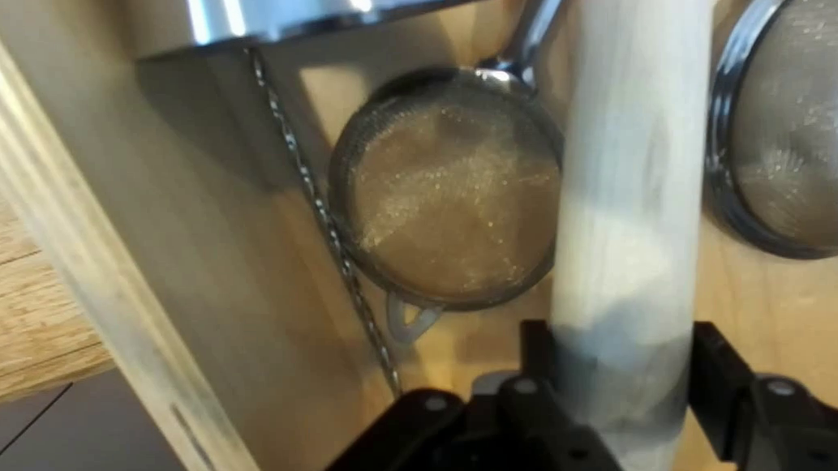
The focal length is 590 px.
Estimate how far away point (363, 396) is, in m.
0.196
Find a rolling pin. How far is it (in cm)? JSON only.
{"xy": [637, 218], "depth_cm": 14.1}
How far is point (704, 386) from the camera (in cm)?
15.2
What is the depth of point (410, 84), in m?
0.170
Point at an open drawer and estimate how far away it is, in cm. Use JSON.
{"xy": [106, 276], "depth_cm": 9.7}
